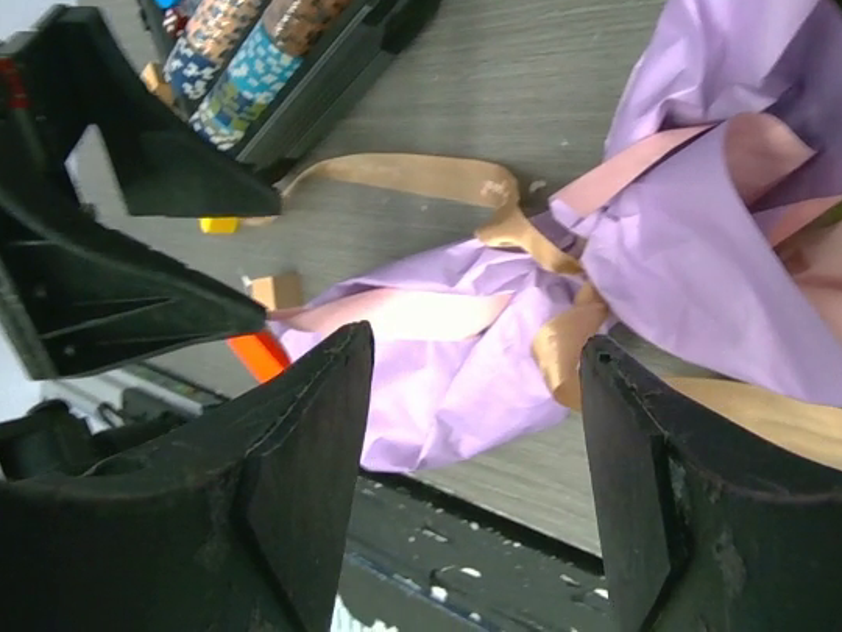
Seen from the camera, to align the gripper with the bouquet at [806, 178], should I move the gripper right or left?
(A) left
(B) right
(B) right
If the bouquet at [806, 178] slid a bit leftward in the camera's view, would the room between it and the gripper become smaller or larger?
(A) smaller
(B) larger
(A) smaller
